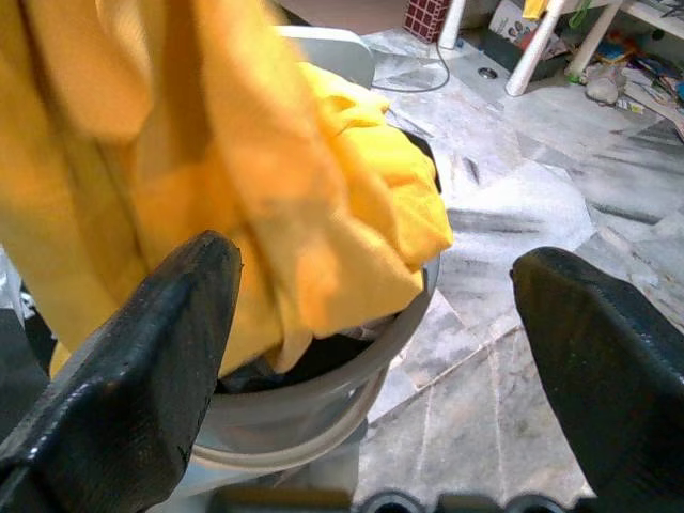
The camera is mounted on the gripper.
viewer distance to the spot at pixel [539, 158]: 54.7 in
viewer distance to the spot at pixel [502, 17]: 64.3 in
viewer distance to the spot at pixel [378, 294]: 8.9 in
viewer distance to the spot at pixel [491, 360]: 37.5 in
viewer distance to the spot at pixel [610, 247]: 46.8 in
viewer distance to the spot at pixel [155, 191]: 6.3 in
